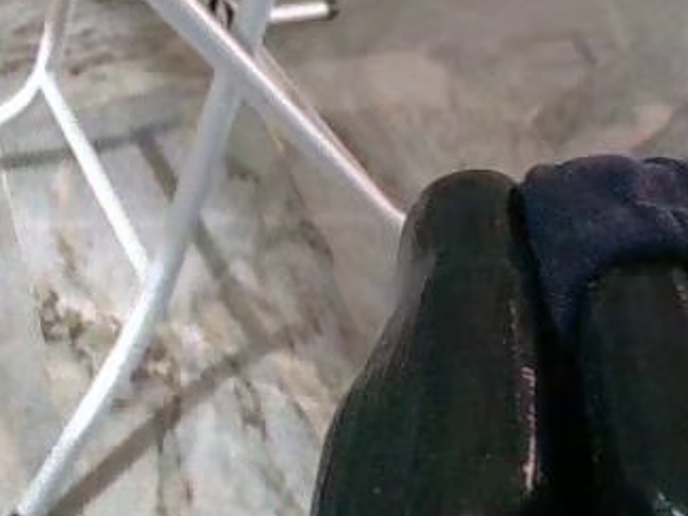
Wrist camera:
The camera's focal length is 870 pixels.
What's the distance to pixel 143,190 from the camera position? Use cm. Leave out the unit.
105.7
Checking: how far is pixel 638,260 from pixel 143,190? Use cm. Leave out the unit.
102.1
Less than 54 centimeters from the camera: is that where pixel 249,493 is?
no
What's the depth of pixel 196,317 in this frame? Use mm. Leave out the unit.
953
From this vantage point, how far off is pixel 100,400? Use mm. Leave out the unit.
806
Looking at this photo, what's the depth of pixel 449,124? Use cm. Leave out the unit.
108.5
